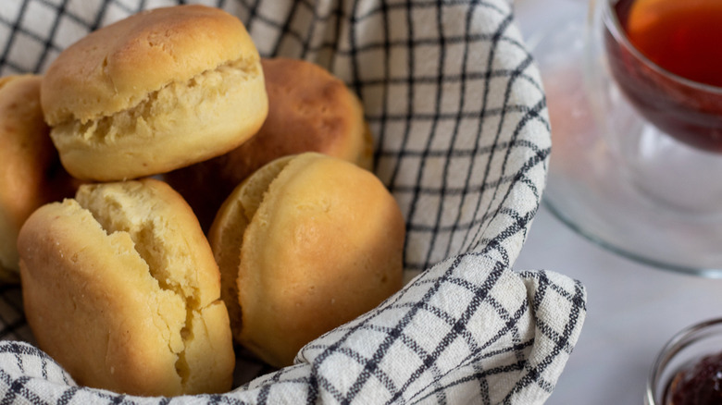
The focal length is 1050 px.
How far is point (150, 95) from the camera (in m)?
0.296
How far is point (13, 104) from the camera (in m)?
0.319
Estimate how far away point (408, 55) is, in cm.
36.0
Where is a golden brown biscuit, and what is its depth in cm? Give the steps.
Pixel: (154, 93)
Endpoints: (50, 125), (259, 62)
Size in pixels = sqrt((259 - 50)**2 + (125 - 62)**2) = 218 px
Physical size ~ 6.2 cm
Depth = focal length * physical size / size in pixels = 1050 * 6.2 / 218 = 29.9 cm
